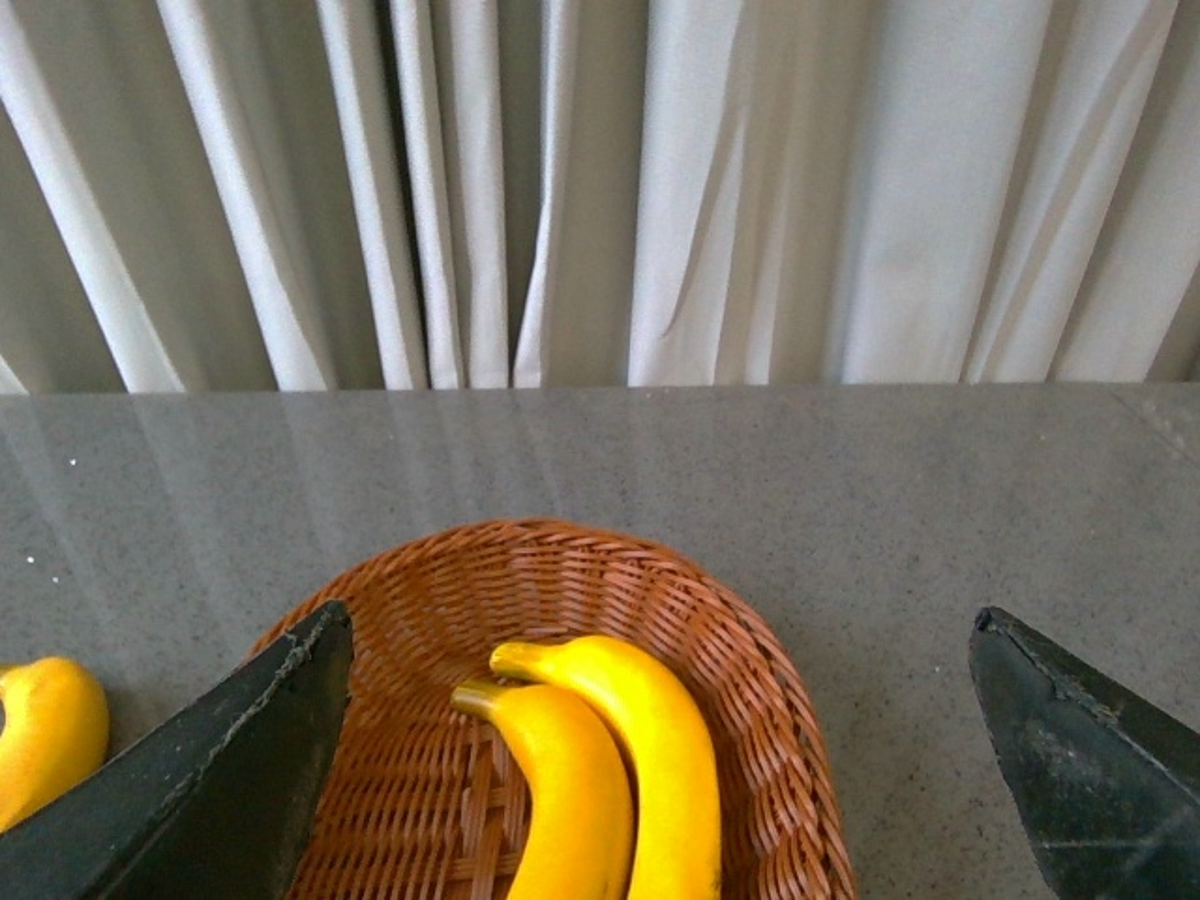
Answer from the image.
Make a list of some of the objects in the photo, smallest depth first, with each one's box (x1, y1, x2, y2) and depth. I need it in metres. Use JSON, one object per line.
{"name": "yellow banana", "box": [452, 681, 634, 900], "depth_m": 0.258}
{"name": "yellow banana", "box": [491, 636, 720, 900], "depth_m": 0.294}
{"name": "brown wicker basket", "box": [257, 519, 857, 900], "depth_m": 0.315}
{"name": "yellow banana", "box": [0, 656, 109, 832], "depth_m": 0.322}
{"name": "white curtain", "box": [0, 0, 1200, 394], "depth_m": 0.600}

